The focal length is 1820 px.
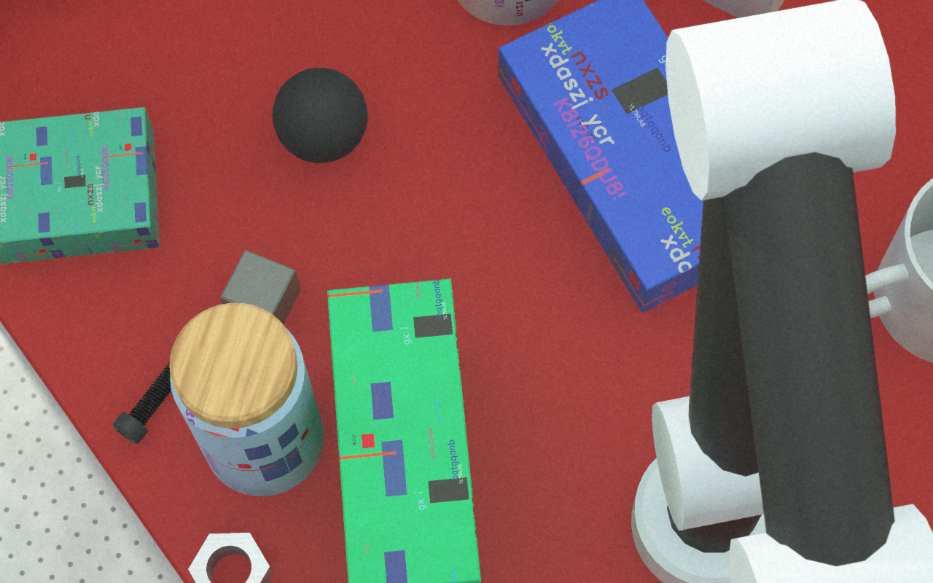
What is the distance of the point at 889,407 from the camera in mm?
1037

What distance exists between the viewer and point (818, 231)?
2.145ft

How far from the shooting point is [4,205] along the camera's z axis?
105.7 cm

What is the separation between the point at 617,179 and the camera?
105.1 cm

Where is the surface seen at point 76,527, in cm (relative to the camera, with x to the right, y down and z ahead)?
(-39.8, 24.1, 185.3)

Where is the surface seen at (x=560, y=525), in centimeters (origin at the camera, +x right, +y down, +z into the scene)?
(5.3, 13.1, 101.5)

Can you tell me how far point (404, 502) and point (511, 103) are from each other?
1.000 ft

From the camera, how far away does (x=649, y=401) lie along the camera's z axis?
1041mm

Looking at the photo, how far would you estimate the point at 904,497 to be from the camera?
101.8 cm

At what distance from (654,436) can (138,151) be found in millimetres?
366

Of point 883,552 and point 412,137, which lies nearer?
point 883,552

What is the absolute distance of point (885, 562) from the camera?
2.180 ft

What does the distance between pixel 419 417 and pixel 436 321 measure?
0.176ft

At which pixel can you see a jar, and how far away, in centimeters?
[247, 398], 89.9 centimeters

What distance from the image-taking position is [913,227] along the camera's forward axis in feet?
3.46

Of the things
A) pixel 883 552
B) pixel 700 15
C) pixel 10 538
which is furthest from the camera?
pixel 10 538

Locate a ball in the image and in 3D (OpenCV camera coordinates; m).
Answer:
(320,115), at (-0.085, -0.102, 1.052)

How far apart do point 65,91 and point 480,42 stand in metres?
0.26

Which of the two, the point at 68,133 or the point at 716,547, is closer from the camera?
the point at 716,547
